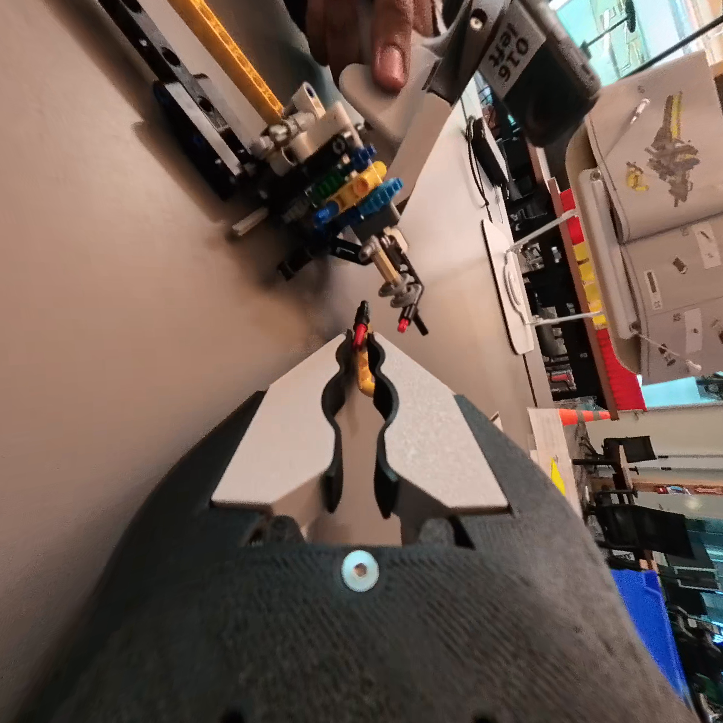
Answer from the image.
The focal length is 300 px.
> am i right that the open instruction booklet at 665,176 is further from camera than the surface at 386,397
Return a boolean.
true
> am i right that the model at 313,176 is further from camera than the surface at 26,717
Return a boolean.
true
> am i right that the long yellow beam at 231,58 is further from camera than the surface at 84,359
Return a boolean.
true
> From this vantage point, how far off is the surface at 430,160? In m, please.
roughly 0.353 m
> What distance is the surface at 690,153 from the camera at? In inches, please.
roughly 13.4 in
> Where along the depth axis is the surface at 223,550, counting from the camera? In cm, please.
roughly 5.6 cm
